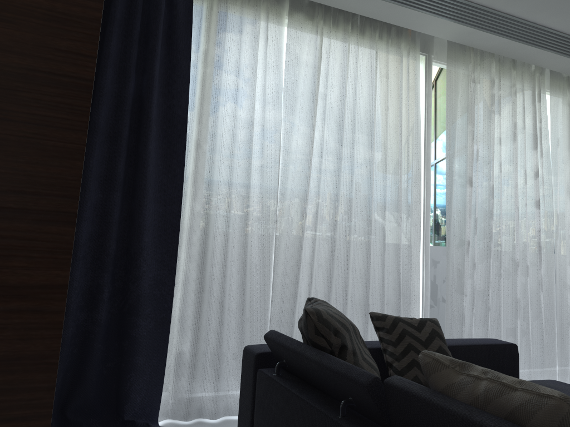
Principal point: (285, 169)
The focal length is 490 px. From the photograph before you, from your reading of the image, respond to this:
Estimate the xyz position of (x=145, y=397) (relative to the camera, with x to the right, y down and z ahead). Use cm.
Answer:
(-72, 118, 254)

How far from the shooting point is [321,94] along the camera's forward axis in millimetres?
3265

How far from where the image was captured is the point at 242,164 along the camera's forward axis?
2960 mm

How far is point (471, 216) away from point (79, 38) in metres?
3.22

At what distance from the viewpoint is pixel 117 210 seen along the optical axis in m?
2.56

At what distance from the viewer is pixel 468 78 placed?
3714mm

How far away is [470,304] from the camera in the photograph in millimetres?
3494

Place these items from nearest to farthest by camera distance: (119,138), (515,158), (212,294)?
(119,138), (212,294), (515,158)

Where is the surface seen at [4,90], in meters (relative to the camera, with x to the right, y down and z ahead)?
(-0.54, -0.15, 0.96)

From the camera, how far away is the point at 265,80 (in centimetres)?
306

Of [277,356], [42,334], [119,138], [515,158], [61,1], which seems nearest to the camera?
[42,334]

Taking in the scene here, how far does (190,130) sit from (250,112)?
0.38 metres

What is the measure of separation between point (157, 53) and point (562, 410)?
242cm

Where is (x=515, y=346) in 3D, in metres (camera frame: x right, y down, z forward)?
(1.32, 1.02, 2.83)

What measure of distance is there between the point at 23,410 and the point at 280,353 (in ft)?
4.22

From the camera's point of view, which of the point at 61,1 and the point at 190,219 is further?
the point at 190,219

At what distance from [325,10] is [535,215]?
2.27 metres

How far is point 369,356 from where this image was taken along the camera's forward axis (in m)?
2.06

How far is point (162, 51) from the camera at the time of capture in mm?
2798

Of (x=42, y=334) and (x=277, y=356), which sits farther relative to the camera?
(x=277, y=356)

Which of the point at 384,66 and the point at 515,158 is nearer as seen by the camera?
the point at 384,66

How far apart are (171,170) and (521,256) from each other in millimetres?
2749

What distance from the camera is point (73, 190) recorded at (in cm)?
99
